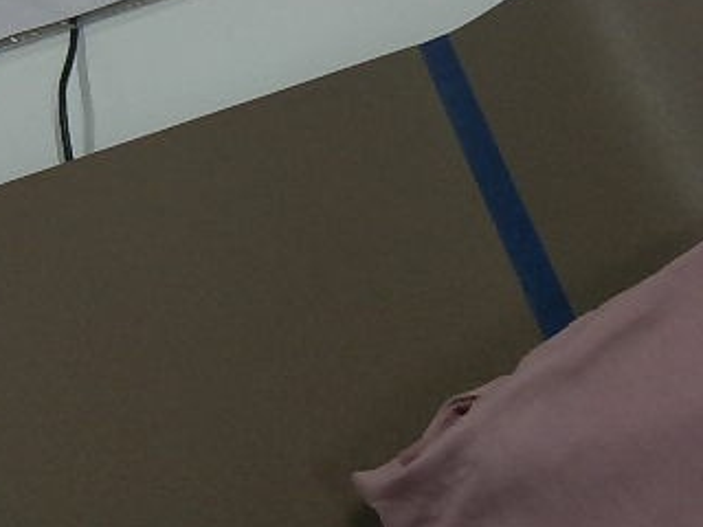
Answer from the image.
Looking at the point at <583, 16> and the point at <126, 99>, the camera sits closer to the point at <583, 16>.
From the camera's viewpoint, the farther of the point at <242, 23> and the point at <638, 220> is the point at <242, 23>.
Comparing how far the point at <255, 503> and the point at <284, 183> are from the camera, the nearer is the point at <255, 503>.
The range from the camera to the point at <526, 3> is 33.1 centimeters.
